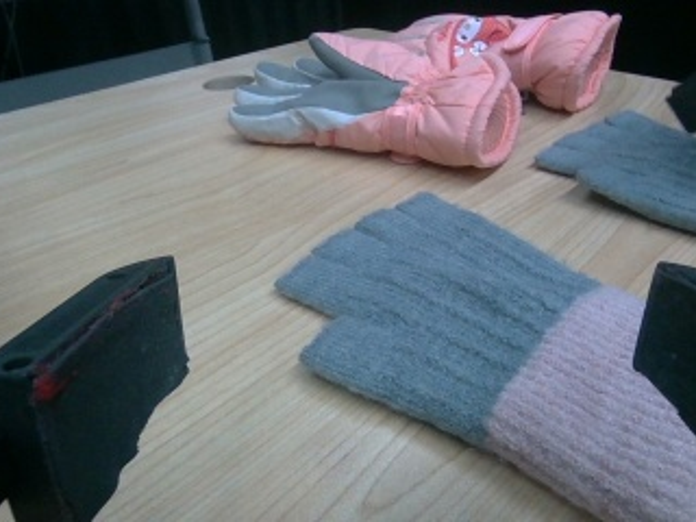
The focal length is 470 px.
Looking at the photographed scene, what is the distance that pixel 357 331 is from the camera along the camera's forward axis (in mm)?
171

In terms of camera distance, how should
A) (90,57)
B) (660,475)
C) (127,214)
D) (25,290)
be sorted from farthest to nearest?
(90,57), (127,214), (25,290), (660,475)

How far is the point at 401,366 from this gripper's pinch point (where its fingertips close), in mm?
51

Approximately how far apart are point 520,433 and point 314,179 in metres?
0.19

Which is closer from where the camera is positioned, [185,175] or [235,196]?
[235,196]

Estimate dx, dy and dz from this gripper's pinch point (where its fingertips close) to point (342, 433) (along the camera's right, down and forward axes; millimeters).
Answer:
(-15, 46, 33)

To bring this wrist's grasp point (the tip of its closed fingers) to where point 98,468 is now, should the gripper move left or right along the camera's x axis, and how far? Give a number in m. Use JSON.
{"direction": "left", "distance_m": 0.049}

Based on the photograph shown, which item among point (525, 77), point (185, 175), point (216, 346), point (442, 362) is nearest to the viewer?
point (442, 362)

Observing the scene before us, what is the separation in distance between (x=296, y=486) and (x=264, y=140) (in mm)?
244

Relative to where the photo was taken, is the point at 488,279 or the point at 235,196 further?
the point at 235,196

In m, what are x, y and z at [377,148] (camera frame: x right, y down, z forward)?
(0.018, -0.069, 0.291)

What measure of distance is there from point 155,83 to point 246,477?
17.57 inches

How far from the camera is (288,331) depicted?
0.18 metres

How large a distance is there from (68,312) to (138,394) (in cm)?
1.7

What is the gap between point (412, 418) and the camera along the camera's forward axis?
0.15 meters

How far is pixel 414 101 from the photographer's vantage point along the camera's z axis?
10.86 inches

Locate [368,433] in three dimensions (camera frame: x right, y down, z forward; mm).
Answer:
(7, 53, 145)

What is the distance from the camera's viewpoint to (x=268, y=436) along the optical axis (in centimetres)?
14.8

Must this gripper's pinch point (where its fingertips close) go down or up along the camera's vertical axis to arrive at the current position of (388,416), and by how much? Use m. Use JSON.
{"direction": "down", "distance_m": 0.042}

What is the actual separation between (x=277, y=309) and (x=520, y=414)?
10.2 centimetres

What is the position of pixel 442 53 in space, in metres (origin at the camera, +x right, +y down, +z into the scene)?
(0.074, -0.162, 0.365)

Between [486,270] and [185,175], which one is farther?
[185,175]

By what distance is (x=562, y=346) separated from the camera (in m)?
0.15

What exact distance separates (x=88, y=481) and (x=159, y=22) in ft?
5.92

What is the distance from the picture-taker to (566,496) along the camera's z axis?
0.410 ft

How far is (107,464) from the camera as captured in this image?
0.227 ft

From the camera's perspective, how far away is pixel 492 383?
14.5 cm
